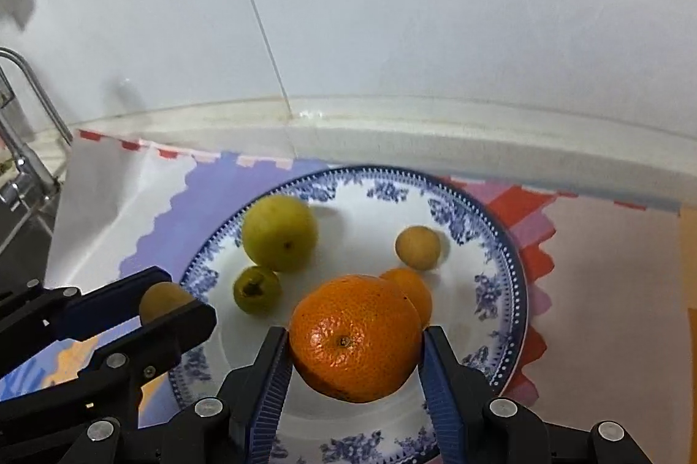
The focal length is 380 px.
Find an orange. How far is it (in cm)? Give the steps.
Position in the image: (354, 333)
Opposite edges: (288, 331), (420, 345)
Apparent size = sqrt((420 - 288)^2 + (345 - 331)^2) = 133 px
True size: about 3.9 cm
Distance = focal length * true size / apparent size = 380 * 3.9 / 133 = 11.1 cm
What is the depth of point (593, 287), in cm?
18.9
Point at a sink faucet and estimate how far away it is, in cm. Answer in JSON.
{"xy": [34, 174], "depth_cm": 44.2}
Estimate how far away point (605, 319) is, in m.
0.17
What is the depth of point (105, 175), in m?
0.34
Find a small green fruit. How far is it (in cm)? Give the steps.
Position in the image: (279, 231)
Opposite edges: (279, 195), (279, 272)
Apparent size = 272 - 195 = 77 px
True size: about 4.6 cm
Distance = focal length * true size / apparent size = 380 * 4.6 / 77 = 22.7 cm
